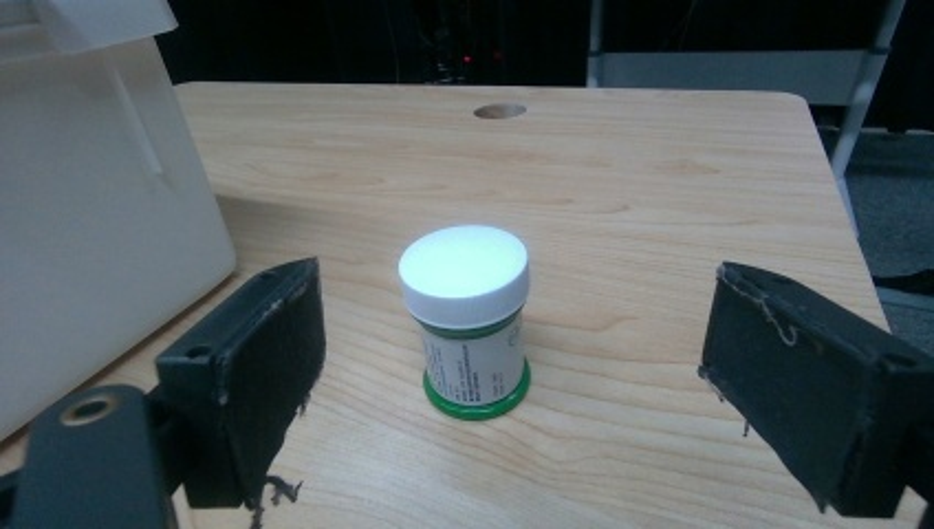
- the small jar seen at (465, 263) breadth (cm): 3.2
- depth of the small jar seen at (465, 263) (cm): 14.6
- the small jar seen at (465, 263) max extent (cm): 6.5
